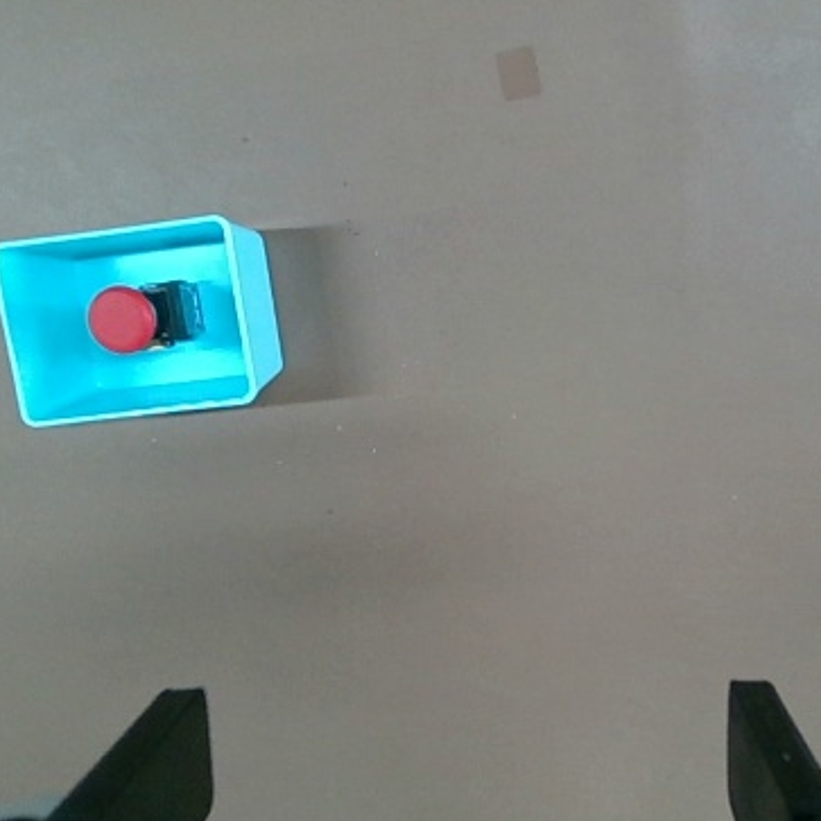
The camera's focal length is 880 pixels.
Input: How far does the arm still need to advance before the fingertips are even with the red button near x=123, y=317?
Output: About 33.8 cm, forward only.
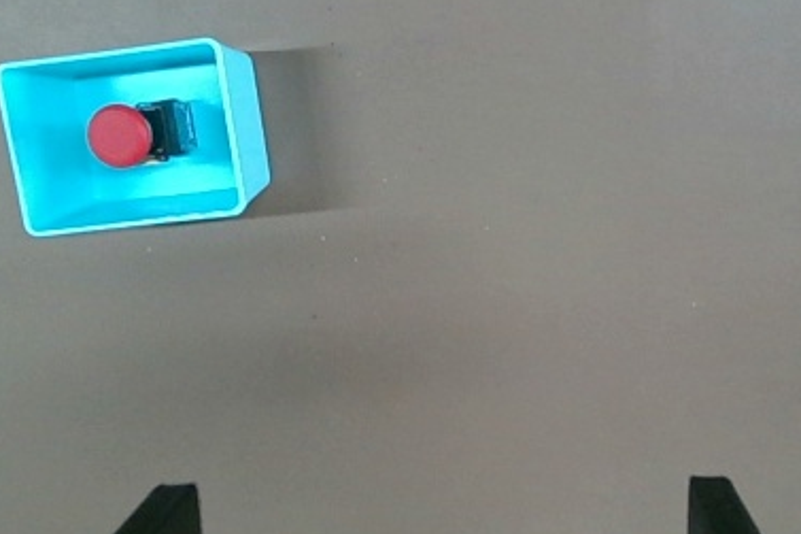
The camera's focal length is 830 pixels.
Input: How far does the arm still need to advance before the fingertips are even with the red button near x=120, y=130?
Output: About 33.8 cm, forward only.
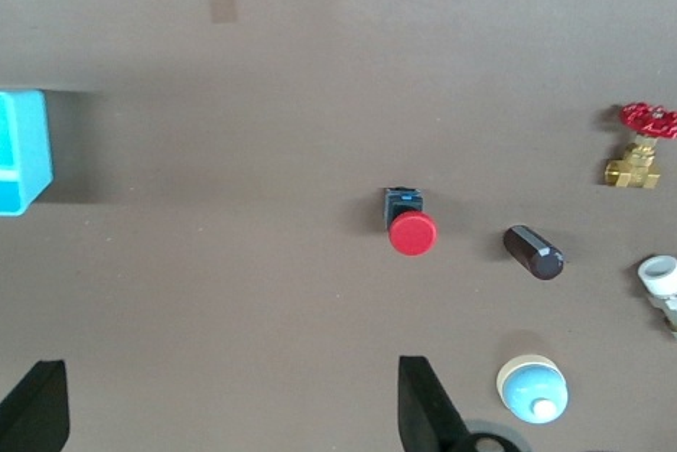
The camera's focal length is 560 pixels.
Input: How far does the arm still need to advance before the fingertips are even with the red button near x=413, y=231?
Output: About 29.1 cm, forward only.
